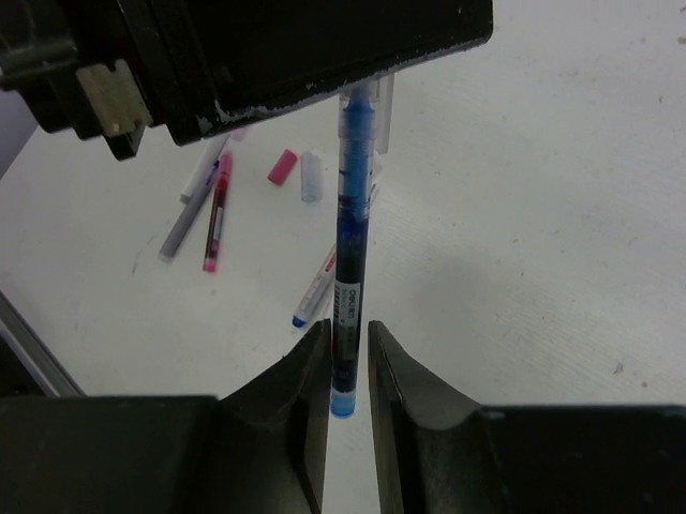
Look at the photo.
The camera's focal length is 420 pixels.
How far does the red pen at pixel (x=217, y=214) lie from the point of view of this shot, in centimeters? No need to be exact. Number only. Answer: 37
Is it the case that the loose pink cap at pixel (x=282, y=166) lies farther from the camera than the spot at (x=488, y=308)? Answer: Yes.
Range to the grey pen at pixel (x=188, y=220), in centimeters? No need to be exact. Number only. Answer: 38
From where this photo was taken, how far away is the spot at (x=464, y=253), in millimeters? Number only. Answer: 301
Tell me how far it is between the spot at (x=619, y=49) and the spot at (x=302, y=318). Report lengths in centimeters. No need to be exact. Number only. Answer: 30
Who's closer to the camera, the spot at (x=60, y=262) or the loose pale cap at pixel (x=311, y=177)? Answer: loose pale cap at pixel (x=311, y=177)
